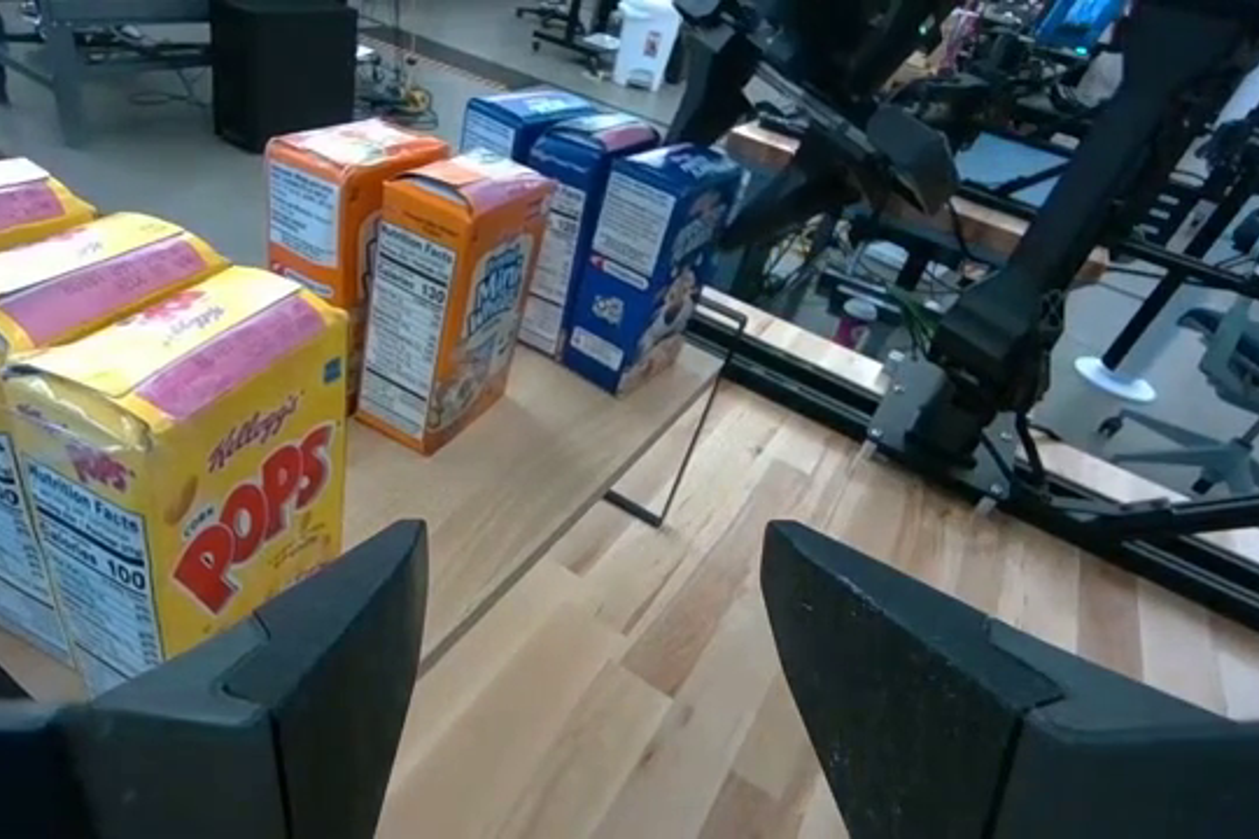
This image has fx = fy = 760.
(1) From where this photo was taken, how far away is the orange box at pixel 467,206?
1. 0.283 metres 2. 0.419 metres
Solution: 1
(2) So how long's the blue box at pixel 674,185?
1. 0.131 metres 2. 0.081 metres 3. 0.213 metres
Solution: 1
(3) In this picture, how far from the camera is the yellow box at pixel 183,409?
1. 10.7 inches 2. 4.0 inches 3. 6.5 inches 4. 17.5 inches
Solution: 3
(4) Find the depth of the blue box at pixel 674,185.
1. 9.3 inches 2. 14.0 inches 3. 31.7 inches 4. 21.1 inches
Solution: 2
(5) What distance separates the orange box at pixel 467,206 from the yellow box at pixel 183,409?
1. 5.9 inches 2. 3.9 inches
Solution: 1
